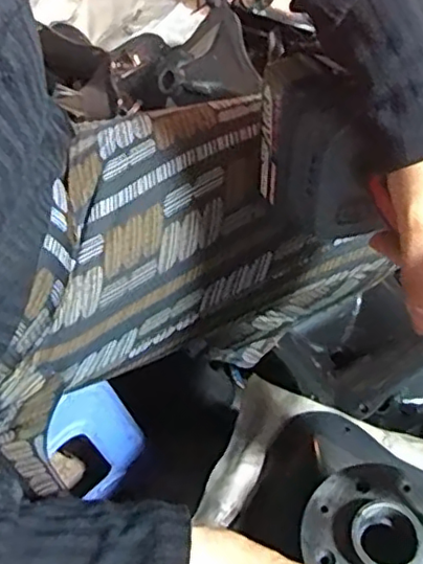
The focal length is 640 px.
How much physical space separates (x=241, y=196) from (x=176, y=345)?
0.139 m

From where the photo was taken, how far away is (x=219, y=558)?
0.337 meters

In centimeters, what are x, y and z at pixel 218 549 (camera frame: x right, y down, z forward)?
(0.4, 14.2, 34.0)

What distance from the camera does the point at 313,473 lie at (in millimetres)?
477

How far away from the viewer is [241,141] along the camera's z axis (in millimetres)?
482

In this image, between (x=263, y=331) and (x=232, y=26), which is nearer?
(x=263, y=331)

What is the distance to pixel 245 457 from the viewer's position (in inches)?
19.55

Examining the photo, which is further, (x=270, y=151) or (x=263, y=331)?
(x=263, y=331)

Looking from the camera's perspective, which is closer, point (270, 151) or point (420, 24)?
point (420, 24)

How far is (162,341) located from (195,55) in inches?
19.38

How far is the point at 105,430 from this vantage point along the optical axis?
0.619 metres

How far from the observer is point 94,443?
610mm

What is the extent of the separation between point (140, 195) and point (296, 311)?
7.75 inches

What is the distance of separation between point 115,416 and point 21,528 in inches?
12.68

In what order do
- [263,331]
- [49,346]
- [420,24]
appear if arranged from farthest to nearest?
[263,331], [49,346], [420,24]

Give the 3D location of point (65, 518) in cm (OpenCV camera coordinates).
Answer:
(-7.2, 11.7, 32.2)

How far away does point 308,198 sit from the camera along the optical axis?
1.227ft

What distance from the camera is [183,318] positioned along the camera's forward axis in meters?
0.504

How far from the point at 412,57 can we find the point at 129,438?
0.499m

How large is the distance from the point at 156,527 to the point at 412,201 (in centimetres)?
20.2

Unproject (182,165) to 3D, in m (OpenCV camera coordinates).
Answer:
(-0.021, -0.087, 0.478)

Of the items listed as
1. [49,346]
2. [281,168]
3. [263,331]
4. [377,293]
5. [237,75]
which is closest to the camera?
[281,168]

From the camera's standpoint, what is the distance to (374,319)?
74.8 centimetres
